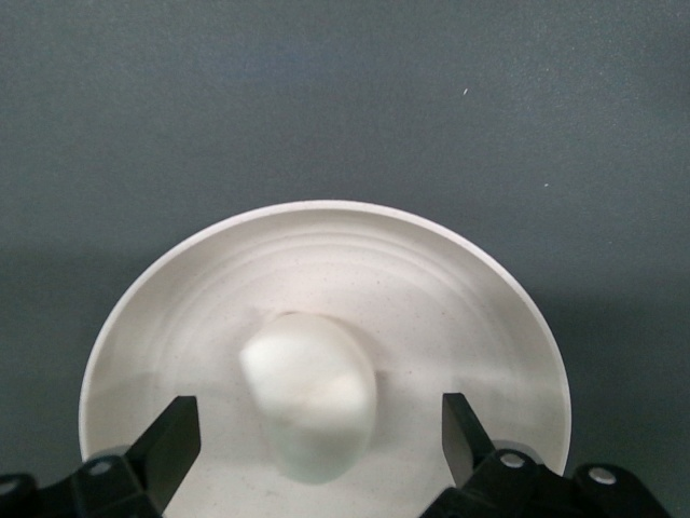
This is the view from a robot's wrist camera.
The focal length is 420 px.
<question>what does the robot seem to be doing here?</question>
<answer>it seems to be picking up or putting down a smooth whitish object on a plate.</answer>
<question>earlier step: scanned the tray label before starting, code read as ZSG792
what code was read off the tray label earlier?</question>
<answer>the tray label code was ZSG792.</answer>
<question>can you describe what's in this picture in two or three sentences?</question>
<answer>a pale, shallow round dish sits on a dark grey surface with a smooth, whitish rounded object in it. two black gripper fingers reach in from the bottom corners, and the dish is cut off by the bottom of the picture.</answer>
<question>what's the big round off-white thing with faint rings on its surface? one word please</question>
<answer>plate</answer>
<question>distance camera the bun at 313,393
(in cm) Round it.</question>
<answer>18 cm</answer>
